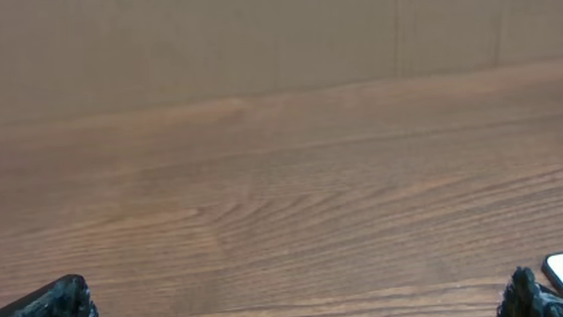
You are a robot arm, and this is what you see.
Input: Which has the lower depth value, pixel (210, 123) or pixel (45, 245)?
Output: pixel (45, 245)
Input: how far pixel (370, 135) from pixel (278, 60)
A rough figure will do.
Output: about 18 cm
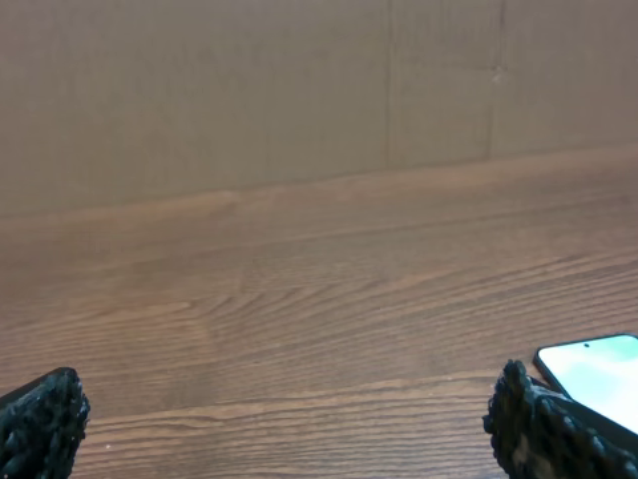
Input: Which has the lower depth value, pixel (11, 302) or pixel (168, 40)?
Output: pixel (11, 302)
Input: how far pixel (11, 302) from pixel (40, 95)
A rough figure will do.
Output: about 26 cm
